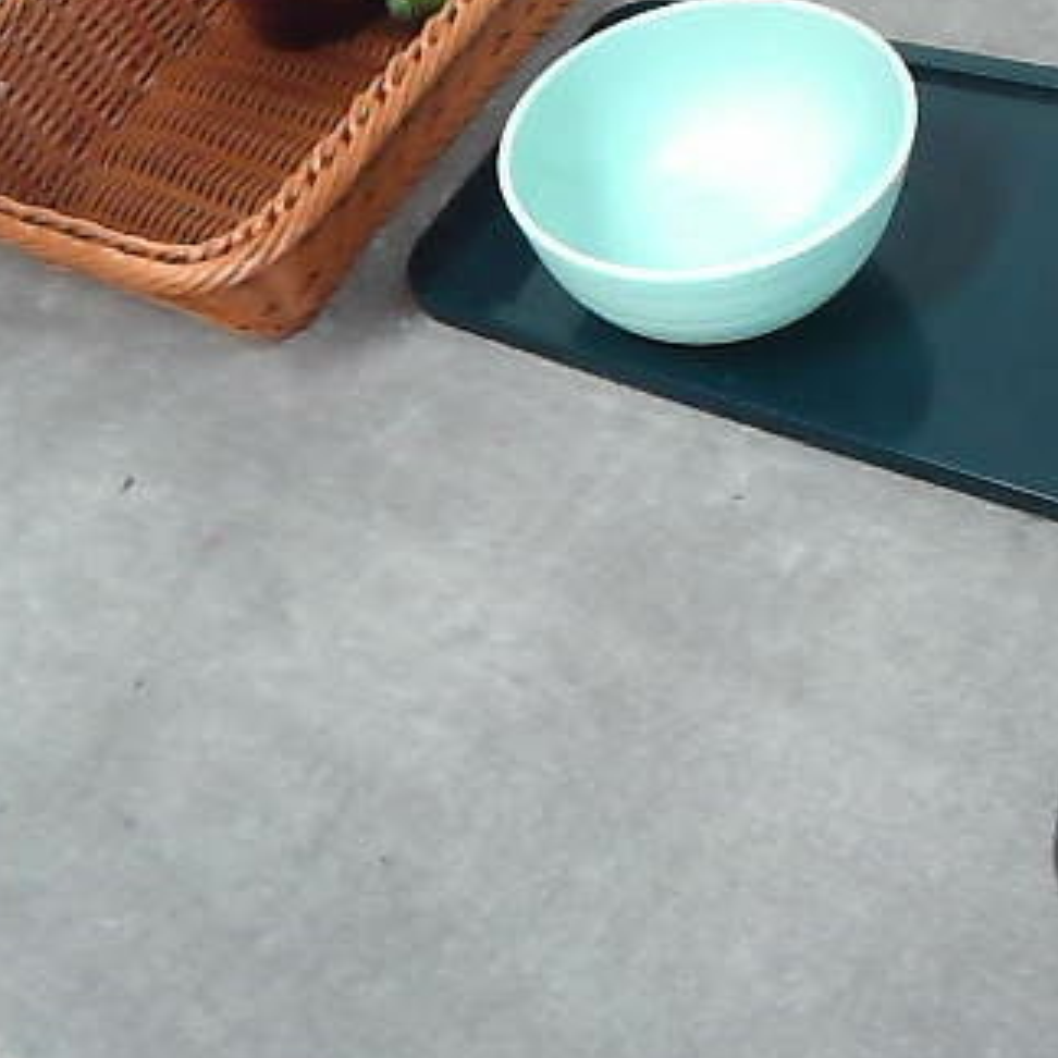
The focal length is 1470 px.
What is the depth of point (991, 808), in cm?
34.5
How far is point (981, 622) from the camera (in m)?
0.375
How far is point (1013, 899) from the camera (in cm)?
33.2
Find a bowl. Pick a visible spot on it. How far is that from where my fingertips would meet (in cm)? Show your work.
Where the fingertips would meet: pixel (527, 823), depth ~ 12.3 cm
Bowl: pixel (703, 161), depth ~ 47.2 cm
Forward = object depth - fingertip depth = 47.2 - 12.3 = 34.9 cm
Right of the fingertips ~ 5.9 cm
Down from the fingertips ~ -12.9 cm
Distance = sqrt(forward**2 + right**2 + down**2) = sqrt(34.9**2 + 5.9**2 + (-12.9)**2) = 37.7 cm
